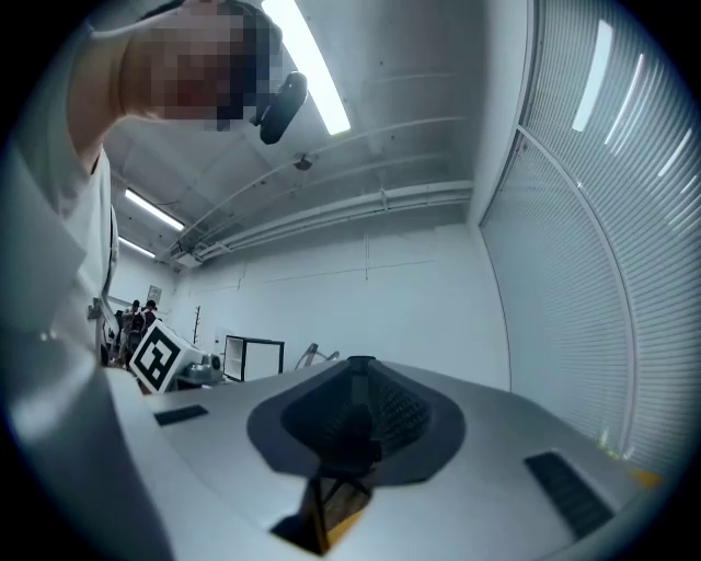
**Question:** The surface at (300, 416): less than 0.13 ft from camera? True or false?
**Answer:** false

**Question:** What's the distance to the surface at (341, 255) from the camera position in feet? Digits only.
**Answer:** 7.5

**Question:** Find which of the surface at (360, 185) and the surface at (472, 366) lies farther from the camera.
**Answer:** surface at (360, 185)

**Question:** Between the surface at (246, 350) and the surface at (261, 334), which is further from where the shot was taken?
**Answer:** surface at (261, 334)

